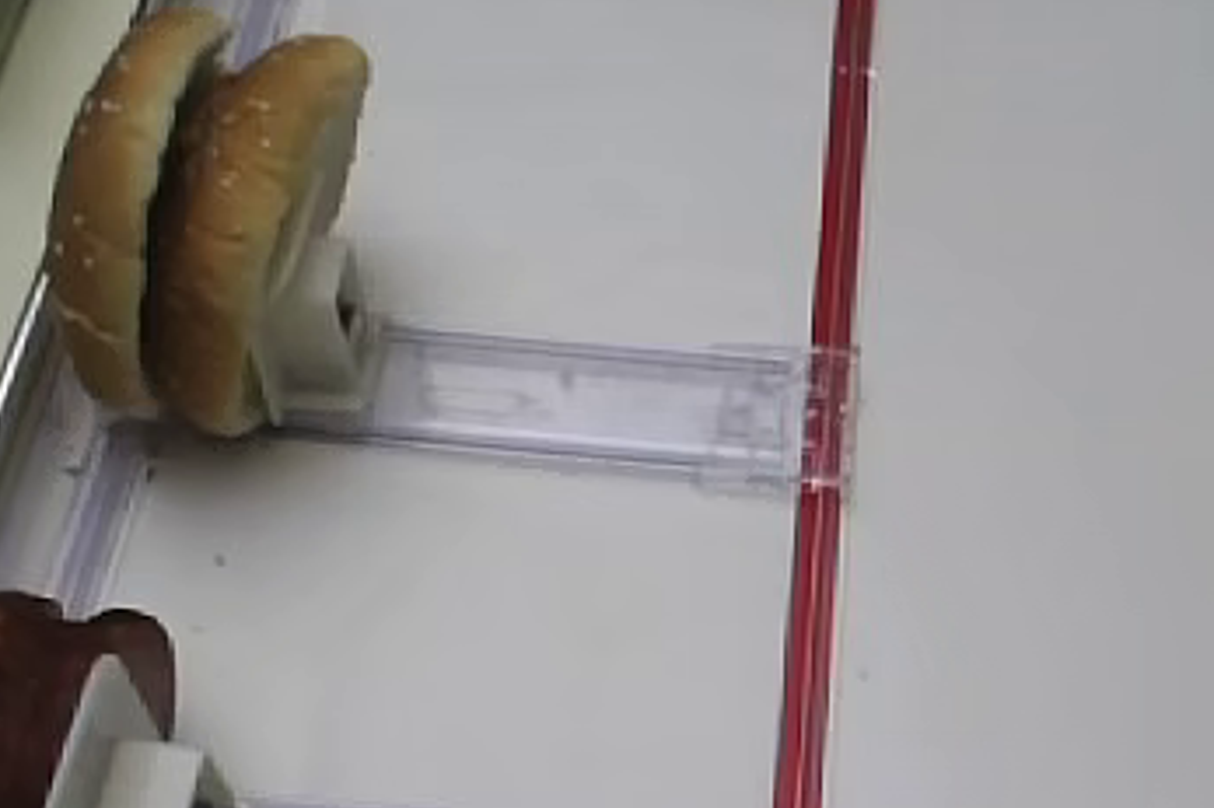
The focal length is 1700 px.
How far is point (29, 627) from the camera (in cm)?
31.7
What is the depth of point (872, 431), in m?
0.408
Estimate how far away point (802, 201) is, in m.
0.445
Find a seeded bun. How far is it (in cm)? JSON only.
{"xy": [159, 71], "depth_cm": 33.6}
